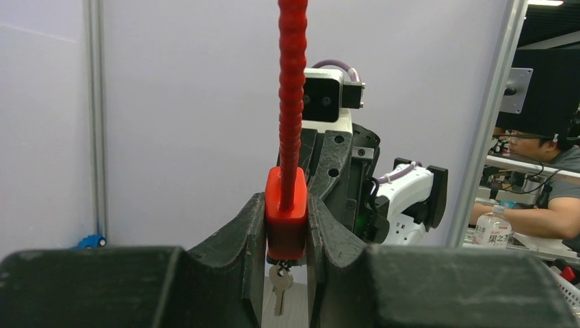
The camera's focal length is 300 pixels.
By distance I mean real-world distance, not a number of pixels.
- the spot at (147,63) ↔ the spot at (427,230) distance: 31.1 inches
- the spot at (236,231) ↔ the spot at (310,145) distance: 5.8 inches
- the spot at (314,47) ↔ the spot at (250,310) distance: 28.0 inches
